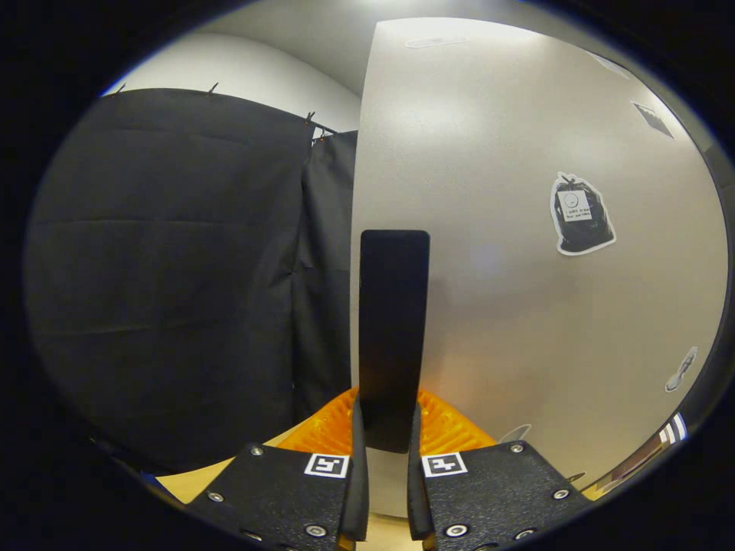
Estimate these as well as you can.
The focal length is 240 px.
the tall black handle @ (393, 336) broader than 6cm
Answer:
no
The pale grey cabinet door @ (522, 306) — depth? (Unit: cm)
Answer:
Approximately 13.2cm.
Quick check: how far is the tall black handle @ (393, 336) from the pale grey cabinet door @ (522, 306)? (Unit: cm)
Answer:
Around 8.2cm.
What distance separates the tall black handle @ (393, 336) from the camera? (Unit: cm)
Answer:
About 11.4cm from the camera.
